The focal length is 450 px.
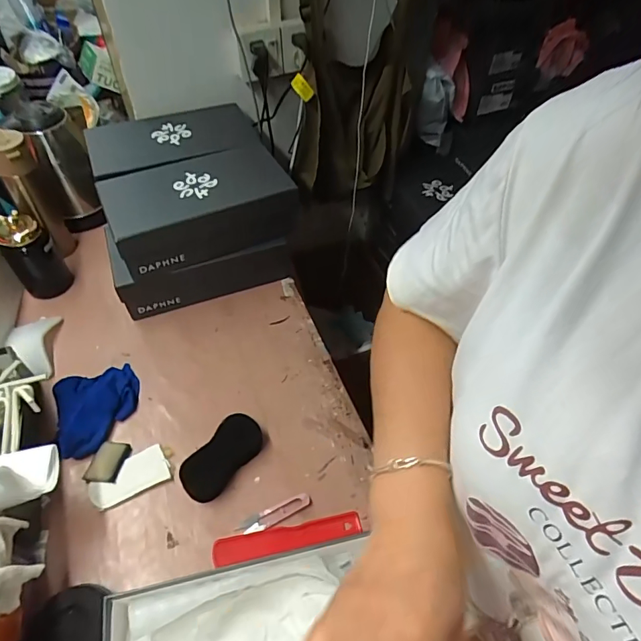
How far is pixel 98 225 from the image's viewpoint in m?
0.90

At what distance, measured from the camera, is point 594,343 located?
0.22m

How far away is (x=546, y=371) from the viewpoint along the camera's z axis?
0.769 feet

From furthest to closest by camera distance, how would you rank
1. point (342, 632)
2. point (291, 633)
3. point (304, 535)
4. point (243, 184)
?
point (243, 184), point (304, 535), point (291, 633), point (342, 632)

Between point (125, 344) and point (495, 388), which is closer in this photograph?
point (495, 388)

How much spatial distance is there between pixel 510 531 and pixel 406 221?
106.7 cm

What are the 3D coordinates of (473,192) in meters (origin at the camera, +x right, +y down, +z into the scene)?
(0.096, -0.080, 0.283)

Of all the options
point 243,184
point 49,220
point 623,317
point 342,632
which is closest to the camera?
point 623,317

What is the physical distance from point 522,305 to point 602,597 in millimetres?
151

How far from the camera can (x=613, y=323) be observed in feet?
0.69

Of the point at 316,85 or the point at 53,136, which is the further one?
the point at 316,85

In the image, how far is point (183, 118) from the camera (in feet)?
2.80

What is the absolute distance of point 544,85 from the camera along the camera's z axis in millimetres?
1236

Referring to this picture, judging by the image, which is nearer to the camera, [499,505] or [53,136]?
[499,505]

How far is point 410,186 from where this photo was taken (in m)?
1.20

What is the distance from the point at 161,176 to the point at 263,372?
0.37m

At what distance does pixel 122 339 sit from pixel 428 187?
789mm

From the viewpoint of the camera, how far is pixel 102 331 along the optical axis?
30.74 inches

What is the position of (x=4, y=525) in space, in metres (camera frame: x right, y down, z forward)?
(-0.329, 0.213, 0.470)

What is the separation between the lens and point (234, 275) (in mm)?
813

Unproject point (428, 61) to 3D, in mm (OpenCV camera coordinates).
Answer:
(251, -600, 1043)

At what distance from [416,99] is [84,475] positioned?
1018 mm

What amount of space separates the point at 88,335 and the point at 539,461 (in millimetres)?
736
